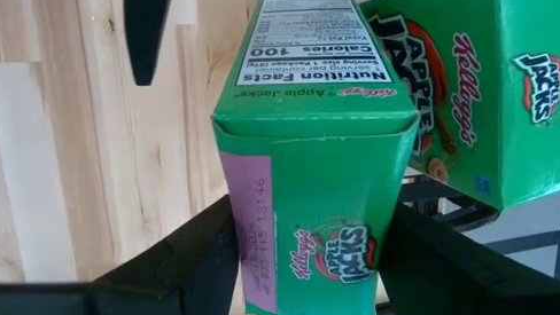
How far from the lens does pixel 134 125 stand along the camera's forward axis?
0.33 m

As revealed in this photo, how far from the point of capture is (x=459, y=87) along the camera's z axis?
0.12 metres

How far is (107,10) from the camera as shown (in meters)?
0.30

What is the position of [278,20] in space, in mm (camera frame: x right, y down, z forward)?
(-1, -51, 135)

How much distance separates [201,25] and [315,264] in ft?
0.93

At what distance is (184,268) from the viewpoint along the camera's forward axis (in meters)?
0.06

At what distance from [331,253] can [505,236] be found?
183.3 cm

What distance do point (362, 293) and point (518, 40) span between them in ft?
0.26

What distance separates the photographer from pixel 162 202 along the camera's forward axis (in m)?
0.36

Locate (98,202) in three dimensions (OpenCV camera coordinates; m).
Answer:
(-0.169, 0.041, 0.341)

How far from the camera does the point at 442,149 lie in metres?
0.13

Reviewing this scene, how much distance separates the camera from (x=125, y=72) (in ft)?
1.05

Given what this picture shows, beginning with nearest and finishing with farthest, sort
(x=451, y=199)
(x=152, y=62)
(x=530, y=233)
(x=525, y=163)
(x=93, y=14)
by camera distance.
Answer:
(x=152, y=62), (x=525, y=163), (x=93, y=14), (x=451, y=199), (x=530, y=233)

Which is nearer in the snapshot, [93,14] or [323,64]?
[323,64]

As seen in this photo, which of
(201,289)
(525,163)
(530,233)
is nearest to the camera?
(201,289)

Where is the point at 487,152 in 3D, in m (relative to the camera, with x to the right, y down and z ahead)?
(0.064, -0.001, 0.115)

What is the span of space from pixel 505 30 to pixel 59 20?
32.3cm

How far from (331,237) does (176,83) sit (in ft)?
0.92

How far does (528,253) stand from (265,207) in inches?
78.35

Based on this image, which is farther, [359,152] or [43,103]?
[43,103]

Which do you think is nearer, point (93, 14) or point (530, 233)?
point (93, 14)

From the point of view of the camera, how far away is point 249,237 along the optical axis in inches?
3.69

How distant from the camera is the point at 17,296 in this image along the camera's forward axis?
0.04 metres
